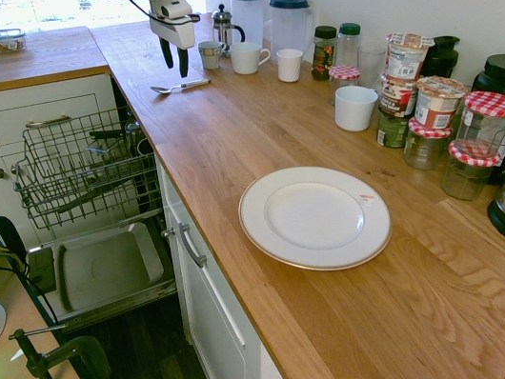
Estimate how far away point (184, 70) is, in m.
1.030
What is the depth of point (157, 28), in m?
1.034
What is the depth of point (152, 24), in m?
1.053
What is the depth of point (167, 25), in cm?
97.9
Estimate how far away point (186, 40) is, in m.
0.937
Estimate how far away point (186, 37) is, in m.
0.934
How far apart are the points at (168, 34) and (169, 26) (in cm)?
2.7
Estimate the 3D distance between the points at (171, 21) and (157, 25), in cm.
12.4
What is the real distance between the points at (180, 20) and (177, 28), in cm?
2.2
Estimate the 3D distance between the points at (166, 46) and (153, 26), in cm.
6.5
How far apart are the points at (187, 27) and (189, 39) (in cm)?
3.1
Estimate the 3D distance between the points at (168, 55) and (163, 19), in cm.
13.5
